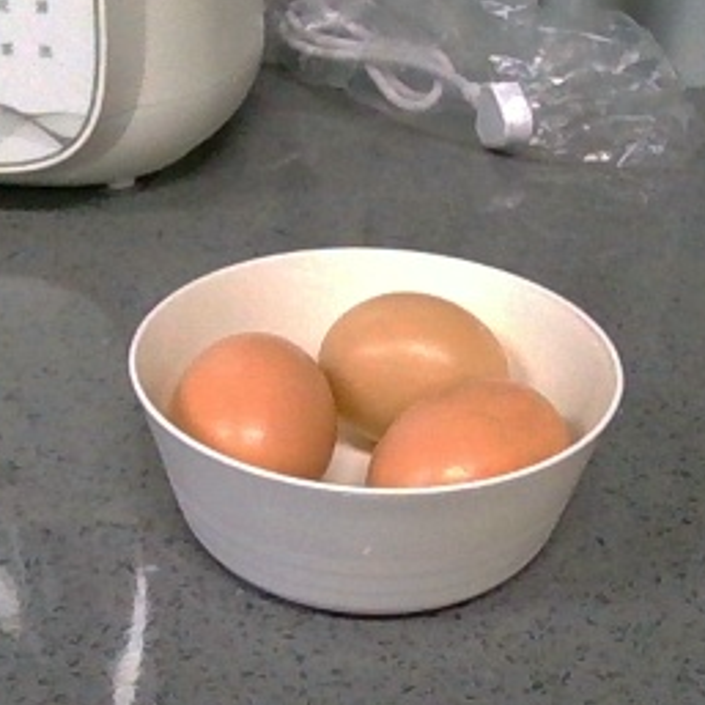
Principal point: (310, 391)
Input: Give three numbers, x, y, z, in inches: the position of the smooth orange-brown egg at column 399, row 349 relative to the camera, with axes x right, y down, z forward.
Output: (0.9, -0.4, 11.0)
